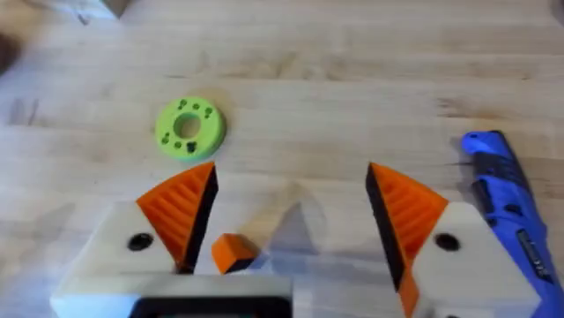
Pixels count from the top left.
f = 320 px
<question>Ignore everything else; how wide is the yellow-green disc at <190, 148>, in cm?</question>
<answer>Maybe 9.3 centimetres.</answer>
